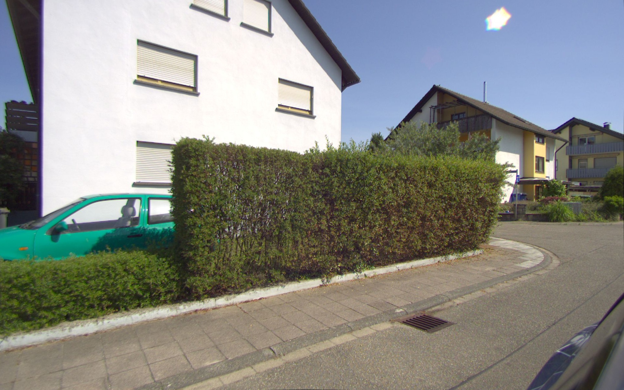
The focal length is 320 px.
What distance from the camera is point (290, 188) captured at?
15.5 ft

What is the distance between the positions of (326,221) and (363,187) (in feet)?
2.86

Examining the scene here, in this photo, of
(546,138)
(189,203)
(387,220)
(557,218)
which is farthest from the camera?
(546,138)

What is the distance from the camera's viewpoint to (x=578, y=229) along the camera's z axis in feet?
46.4

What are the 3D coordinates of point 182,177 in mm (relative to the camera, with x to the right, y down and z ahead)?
(-1529, -165, 3933)

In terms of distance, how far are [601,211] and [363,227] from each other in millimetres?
21091

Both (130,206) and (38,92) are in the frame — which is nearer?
(130,206)

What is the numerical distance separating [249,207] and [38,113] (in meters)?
7.27

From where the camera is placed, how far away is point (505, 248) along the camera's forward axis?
8.91m

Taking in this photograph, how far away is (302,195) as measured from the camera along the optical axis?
15.6 ft

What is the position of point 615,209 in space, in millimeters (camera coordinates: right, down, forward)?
(18115, 1042, 19031)

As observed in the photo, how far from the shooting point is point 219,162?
4157 mm

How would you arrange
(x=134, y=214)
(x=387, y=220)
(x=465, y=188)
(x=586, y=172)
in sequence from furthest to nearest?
(x=586, y=172) → (x=465, y=188) → (x=387, y=220) → (x=134, y=214)

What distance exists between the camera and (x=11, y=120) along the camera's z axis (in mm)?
11277

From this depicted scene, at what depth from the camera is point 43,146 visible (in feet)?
26.0

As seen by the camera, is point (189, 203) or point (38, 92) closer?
point (189, 203)

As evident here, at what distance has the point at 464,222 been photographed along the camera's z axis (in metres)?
7.32

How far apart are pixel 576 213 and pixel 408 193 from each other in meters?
18.9

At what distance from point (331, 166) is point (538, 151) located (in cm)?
2941

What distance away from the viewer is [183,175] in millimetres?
3916

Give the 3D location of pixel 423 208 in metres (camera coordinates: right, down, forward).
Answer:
(2.33, 0.33, 6.50)

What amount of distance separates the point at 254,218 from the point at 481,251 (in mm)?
6372

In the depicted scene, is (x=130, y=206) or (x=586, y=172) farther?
(x=586, y=172)
